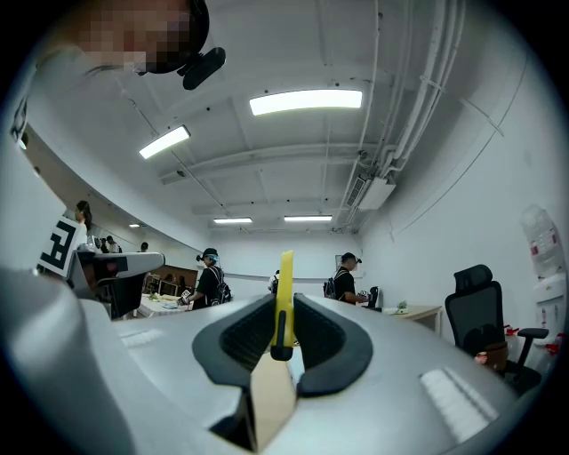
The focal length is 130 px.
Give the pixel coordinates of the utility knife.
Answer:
(284, 298)

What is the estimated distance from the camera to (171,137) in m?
1.408

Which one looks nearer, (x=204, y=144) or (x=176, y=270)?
(x=204, y=144)

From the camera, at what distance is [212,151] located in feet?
8.365

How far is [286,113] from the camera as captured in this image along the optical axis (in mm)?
1853

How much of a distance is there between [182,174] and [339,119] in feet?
10.011

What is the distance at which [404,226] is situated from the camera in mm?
2216

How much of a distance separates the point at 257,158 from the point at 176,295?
546.4cm

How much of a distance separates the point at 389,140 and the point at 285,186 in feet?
8.317

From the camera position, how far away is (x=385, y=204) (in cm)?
288.2

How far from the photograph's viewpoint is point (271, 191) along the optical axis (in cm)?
360.4

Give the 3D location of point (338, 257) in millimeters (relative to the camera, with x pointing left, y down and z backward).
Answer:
(-1929, 1103, -4561)

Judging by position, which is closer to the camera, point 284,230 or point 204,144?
point 204,144

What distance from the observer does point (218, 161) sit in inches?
107.52

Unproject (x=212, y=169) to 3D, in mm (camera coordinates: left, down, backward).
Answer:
(1710, -1372, -2849)

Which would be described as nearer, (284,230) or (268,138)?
(268,138)

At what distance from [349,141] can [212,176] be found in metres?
3.126

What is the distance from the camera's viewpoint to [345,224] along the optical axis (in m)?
4.220
